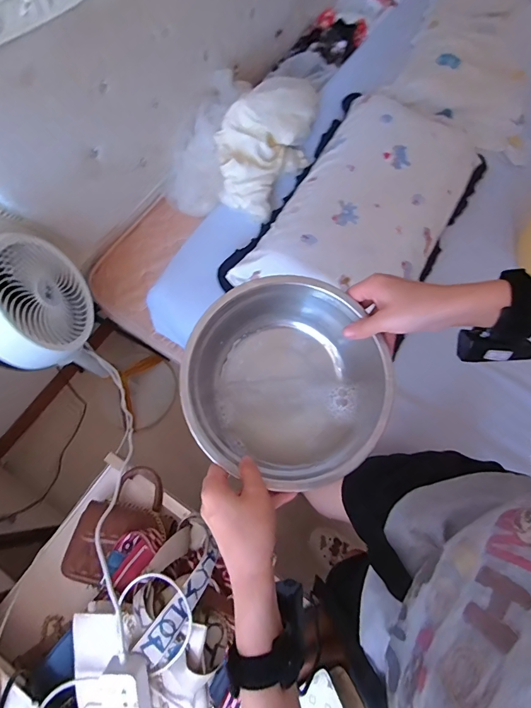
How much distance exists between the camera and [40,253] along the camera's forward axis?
29.24 inches

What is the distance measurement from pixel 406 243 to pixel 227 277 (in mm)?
425

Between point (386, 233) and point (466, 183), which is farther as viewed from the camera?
point (466, 183)

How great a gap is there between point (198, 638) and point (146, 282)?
85.0 cm

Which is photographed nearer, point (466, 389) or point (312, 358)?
point (312, 358)

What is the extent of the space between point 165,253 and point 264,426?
31.62 inches

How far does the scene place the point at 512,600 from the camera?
0.232m

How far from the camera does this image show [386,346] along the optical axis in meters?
0.439

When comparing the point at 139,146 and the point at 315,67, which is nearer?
the point at 139,146

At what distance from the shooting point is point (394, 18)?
1.428 metres

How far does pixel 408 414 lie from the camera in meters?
0.883

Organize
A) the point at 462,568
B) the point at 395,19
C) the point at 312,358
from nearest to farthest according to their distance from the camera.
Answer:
the point at 462,568
the point at 312,358
the point at 395,19

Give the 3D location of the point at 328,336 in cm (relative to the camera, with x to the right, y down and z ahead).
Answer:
(7.6, -2.1, 47.8)

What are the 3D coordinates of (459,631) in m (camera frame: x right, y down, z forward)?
(0.124, 0.177, 0.251)

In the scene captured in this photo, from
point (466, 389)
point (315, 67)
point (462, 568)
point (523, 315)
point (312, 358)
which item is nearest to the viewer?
point (462, 568)

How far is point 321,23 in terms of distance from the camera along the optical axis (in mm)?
1358

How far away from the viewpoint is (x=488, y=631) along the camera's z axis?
0.234 metres

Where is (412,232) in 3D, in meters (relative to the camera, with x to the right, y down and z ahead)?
(0.350, -0.288, 0.934)

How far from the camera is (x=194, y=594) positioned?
563 millimetres

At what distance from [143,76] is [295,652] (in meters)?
1.090

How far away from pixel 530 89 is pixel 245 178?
0.924 meters

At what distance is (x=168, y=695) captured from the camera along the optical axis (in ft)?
1.770

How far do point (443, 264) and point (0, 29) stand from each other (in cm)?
101.0
